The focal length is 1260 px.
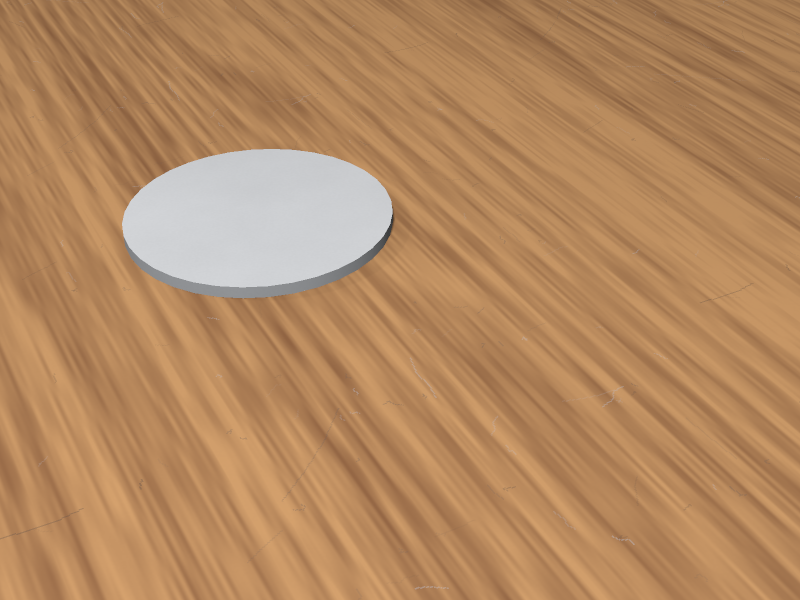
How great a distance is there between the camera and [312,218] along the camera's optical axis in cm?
41.6

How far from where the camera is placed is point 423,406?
342 millimetres

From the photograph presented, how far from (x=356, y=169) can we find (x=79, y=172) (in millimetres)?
100

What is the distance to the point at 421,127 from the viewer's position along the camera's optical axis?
1.569 feet

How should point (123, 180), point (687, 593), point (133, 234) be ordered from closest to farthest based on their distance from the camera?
1. point (687, 593)
2. point (133, 234)
3. point (123, 180)

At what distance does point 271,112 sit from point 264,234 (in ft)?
0.318

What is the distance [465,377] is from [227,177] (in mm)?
133

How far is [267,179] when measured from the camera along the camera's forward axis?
438mm

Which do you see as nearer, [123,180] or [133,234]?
[133,234]

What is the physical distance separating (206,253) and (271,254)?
0.021m

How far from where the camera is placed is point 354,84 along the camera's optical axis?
1.674 ft

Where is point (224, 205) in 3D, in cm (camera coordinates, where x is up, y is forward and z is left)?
(3.2, 42.4, 5.9)

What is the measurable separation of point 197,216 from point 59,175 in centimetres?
6.5

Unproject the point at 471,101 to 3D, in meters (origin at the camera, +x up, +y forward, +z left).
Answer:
(0.078, 0.496, -0.028)

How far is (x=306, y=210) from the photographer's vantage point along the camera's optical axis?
42.0 cm

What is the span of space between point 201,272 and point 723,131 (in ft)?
0.683

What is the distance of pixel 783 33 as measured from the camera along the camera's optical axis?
54.9 centimetres

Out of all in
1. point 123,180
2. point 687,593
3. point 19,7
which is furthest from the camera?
point 19,7

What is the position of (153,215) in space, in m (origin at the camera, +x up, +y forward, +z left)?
(0.028, 0.419, 0.082)

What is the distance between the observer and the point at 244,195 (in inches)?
16.89

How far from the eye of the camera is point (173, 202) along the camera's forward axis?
0.425 m
